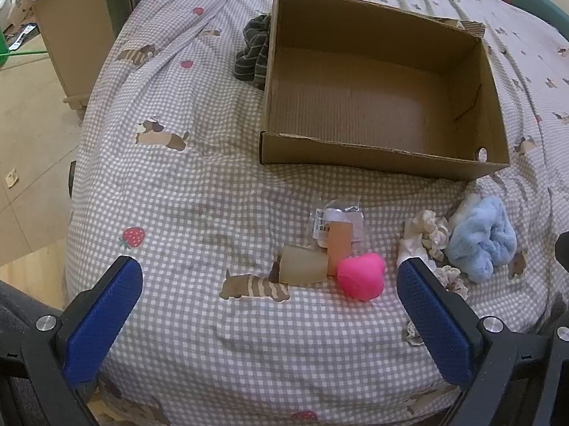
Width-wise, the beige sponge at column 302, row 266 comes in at 45 mm.
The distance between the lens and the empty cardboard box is 368 mm.
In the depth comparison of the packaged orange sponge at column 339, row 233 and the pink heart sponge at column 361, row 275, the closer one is the pink heart sponge.
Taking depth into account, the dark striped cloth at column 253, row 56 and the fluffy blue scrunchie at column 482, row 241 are 375 mm apart.
